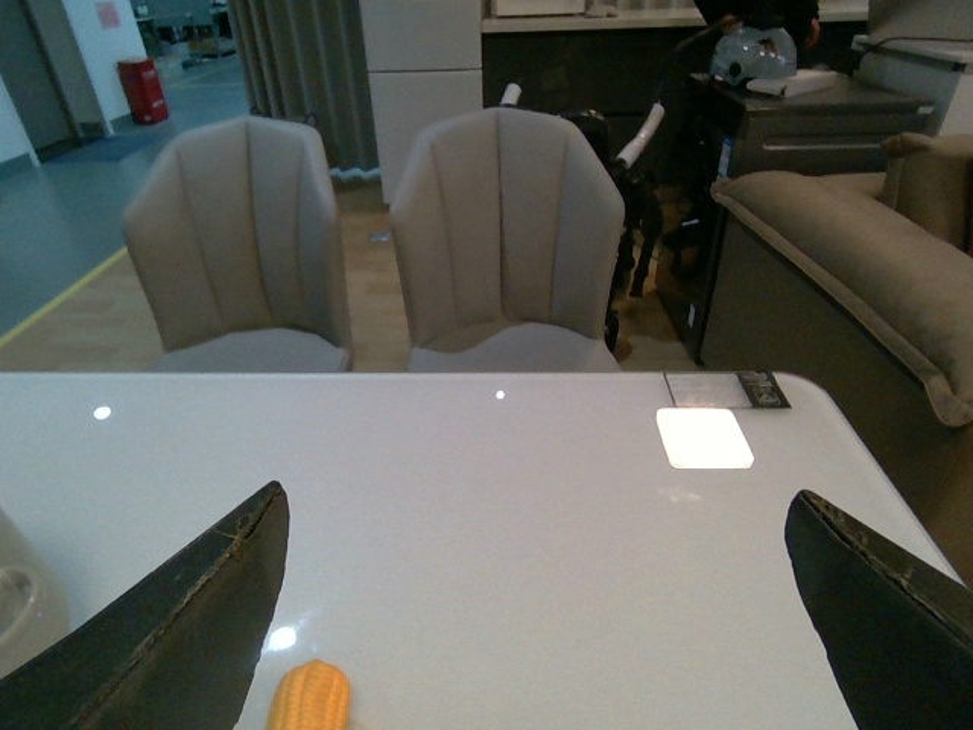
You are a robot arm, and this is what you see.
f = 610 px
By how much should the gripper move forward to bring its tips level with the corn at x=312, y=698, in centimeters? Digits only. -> 13.8
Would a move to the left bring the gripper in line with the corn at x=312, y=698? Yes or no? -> yes
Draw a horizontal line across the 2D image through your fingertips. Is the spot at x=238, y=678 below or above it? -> below
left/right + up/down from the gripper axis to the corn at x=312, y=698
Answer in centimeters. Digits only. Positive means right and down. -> (-11.3, 28.2)
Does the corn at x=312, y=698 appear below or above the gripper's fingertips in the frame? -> below
